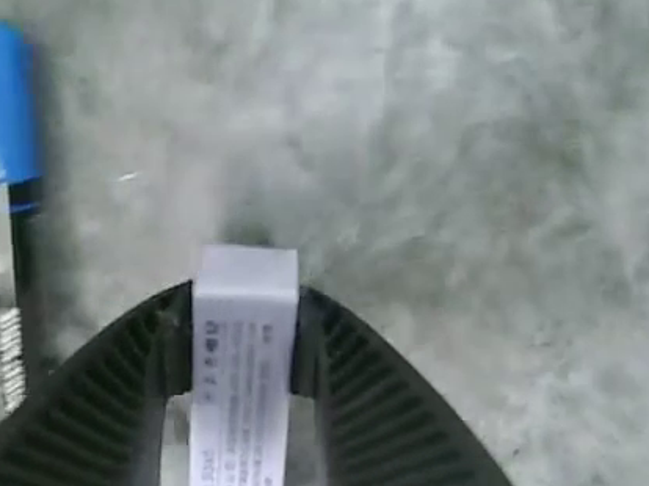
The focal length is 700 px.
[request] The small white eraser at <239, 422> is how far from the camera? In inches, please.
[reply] About 4.9 in.
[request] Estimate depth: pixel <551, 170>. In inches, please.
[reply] About 5.0 in.
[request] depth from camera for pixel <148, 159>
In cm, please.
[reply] About 12.5 cm.
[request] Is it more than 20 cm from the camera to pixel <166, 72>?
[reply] No.
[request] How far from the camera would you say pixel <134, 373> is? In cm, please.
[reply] About 10.5 cm.
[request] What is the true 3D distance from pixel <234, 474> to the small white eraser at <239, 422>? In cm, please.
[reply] About 1.1 cm.
